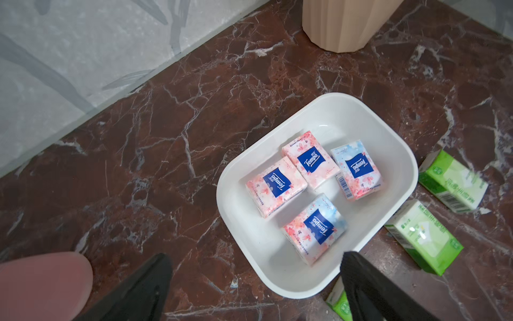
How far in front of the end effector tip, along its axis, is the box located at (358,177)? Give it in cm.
15.5 cm

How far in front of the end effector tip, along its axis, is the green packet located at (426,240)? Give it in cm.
10.1 cm

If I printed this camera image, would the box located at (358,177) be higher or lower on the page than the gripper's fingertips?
higher

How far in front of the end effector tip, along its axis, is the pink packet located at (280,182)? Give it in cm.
15.0 cm

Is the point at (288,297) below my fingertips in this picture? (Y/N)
Y

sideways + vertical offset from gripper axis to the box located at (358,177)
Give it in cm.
right 14.8 cm; down 5.0 cm

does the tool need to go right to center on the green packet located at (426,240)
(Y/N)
Y

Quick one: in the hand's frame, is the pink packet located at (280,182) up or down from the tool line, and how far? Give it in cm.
down 5.3 cm

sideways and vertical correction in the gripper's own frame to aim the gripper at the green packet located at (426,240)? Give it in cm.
right 22.2 cm; down 10.4 cm

